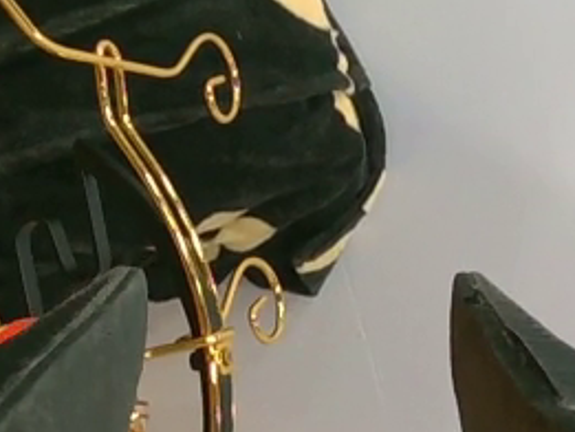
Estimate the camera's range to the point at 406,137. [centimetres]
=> around 72.0 cm
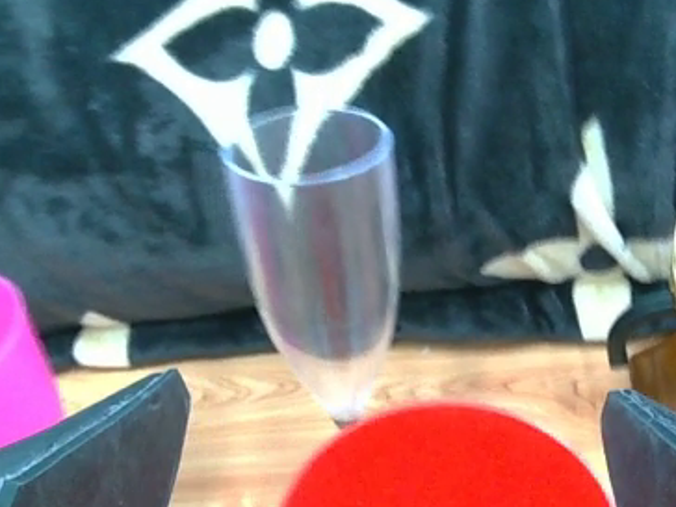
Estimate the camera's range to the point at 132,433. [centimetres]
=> around 12.1 cm
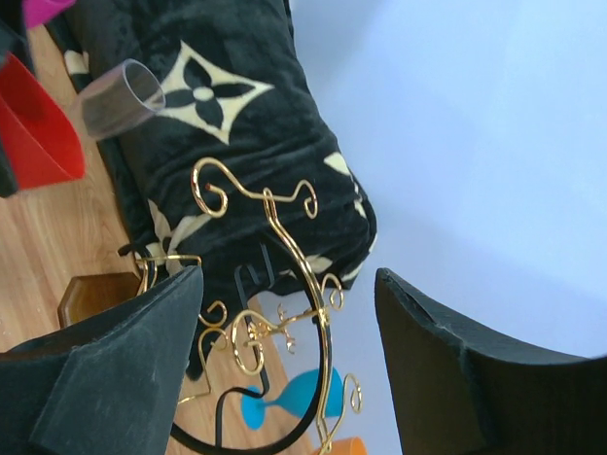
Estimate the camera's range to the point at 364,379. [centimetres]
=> around 77.9 cm
